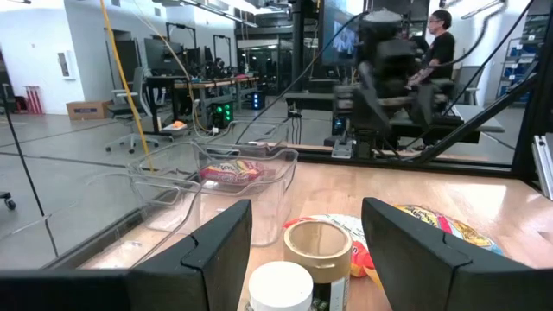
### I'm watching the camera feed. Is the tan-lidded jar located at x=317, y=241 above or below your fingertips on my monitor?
In the image, the tan-lidded jar located at x=317, y=241 is below the fingertips.

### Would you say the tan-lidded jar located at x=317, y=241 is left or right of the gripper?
From the hand's current position, the tan-lidded jar located at x=317, y=241 is to the right.

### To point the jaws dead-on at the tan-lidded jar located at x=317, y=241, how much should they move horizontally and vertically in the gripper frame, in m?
The sideways and vertical offset from the gripper's axis to the tan-lidded jar located at x=317, y=241 is 0.024 m right and 0.100 m down.

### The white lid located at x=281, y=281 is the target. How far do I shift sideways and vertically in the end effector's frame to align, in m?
To center the white lid located at x=281, y=281 on the tool axis, the gripper moves 0.009 m left and 0.090 m down.

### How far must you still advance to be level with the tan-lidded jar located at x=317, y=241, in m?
In the gripper's forward direction, the gap from the tips to the tan-lidded jar located at x=317, y=241 measures 0.114 m.

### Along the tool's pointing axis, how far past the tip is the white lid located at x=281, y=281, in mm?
The gripper's remaining advance to be level with the white lid located at x=281, y=281 is 55 mm.

